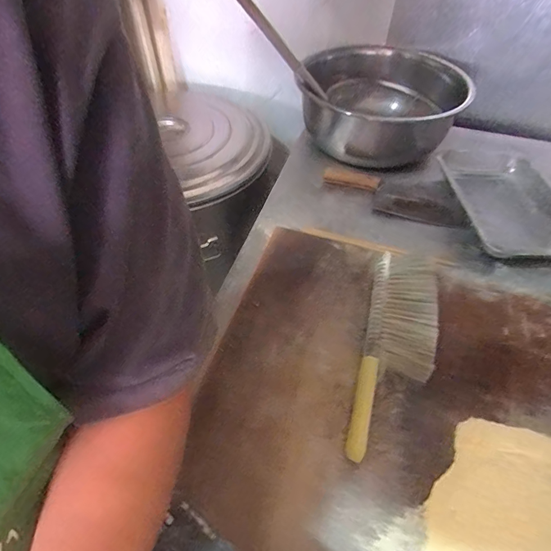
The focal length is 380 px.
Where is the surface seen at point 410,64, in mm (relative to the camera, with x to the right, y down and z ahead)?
(317, -495, 896)

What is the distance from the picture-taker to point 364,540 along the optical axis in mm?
372

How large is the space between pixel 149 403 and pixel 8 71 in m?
0.196

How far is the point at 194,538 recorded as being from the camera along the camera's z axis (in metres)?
0.273

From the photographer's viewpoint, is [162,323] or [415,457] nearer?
[162,323]

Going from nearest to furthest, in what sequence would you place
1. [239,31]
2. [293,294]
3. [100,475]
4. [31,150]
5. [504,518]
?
[31,150] → [100,475] → [504,518] → [293,294] → [239,31]

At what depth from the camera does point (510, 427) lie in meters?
0.441

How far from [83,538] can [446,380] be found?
1.354 feet

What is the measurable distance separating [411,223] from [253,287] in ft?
1.146

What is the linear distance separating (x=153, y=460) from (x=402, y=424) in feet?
1.004

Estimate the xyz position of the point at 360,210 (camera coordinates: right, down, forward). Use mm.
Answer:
(166, -126, 742)

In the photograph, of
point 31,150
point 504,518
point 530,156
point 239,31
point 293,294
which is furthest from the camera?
point 239,31

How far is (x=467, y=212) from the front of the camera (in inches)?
28.16

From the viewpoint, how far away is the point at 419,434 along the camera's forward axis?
436mm

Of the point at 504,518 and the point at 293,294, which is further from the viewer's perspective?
the point at 293,294

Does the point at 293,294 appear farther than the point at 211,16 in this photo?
No

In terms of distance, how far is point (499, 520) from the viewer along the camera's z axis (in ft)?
1.255

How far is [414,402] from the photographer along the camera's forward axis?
0.460 m

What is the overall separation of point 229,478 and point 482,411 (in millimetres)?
302

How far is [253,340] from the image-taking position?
20.17 inches

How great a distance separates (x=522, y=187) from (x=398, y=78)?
0.409 metres

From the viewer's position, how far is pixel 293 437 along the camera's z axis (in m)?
0.432

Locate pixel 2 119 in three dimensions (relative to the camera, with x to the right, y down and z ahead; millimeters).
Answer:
(-99, -57, 139)
